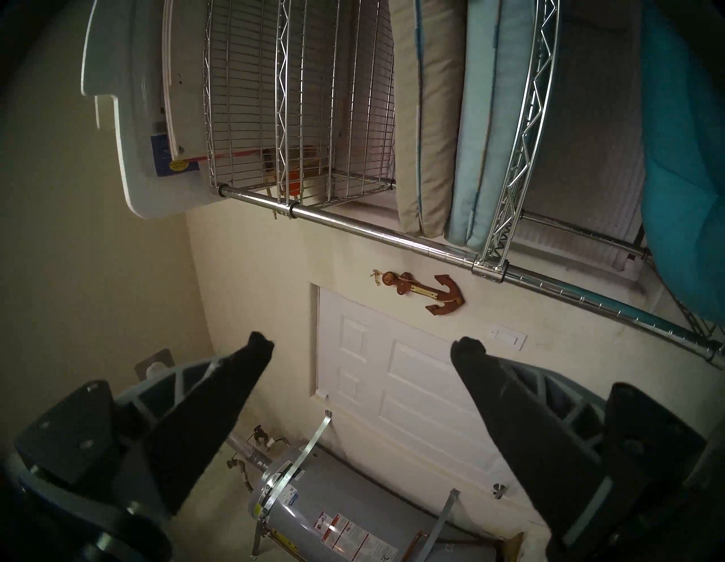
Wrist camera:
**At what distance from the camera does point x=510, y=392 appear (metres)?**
0.07

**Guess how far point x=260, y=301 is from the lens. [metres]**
1.64

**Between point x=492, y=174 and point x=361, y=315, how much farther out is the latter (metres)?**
0.90

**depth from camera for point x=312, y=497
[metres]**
1.43

